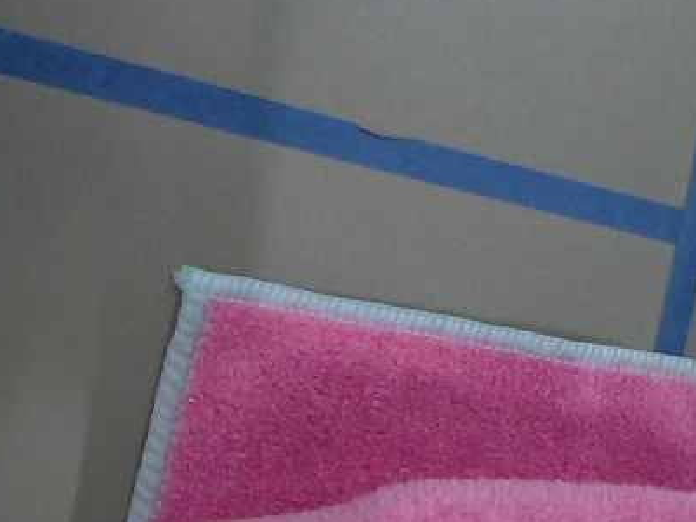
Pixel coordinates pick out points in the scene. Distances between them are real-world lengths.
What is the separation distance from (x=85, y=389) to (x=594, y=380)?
5.19 inches

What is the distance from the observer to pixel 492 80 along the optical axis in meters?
0.21

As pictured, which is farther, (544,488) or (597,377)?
(597,377)

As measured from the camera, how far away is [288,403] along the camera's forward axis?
19.9 cm

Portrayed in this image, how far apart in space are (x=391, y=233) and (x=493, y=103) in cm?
4.4

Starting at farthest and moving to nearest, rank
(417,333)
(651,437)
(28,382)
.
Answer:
(651,437)
(417,333)
(28,382)

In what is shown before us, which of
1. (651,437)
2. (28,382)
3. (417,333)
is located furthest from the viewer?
(651,437)

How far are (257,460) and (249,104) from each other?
0.09m

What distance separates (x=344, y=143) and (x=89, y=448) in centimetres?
9.6

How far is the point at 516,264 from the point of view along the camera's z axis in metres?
0.22

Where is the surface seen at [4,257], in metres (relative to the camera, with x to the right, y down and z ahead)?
(-0.079, -0.001, 0.182)

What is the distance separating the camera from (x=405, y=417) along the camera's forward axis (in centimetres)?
20.8

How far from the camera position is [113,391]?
0.19 metres

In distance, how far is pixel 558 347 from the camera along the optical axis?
21.8 centimetres

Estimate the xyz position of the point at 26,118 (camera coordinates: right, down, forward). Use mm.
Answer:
(-74, -33, 180)

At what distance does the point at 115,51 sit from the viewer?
0.604 feet

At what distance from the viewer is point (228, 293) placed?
0.20 m

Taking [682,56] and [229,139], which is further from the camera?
[682,56]

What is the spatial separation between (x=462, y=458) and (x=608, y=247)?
2.75 inches

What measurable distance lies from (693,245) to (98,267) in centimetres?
16.2

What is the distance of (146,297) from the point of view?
0.19 m

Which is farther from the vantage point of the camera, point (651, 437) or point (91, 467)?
point (651, 437)

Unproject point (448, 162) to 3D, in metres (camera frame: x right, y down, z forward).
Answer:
(0.026, -0.026, 0.209)
